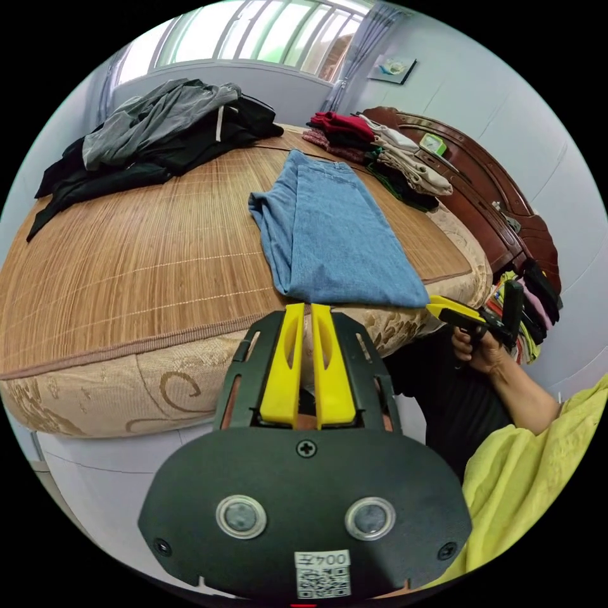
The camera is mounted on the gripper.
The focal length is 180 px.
- measured depth of the point at 329,273: 29.1 cm
- estimated depth of the point at 267,181: 45.1 cm
- the point at 209,176 range from camera: 39.1 cm
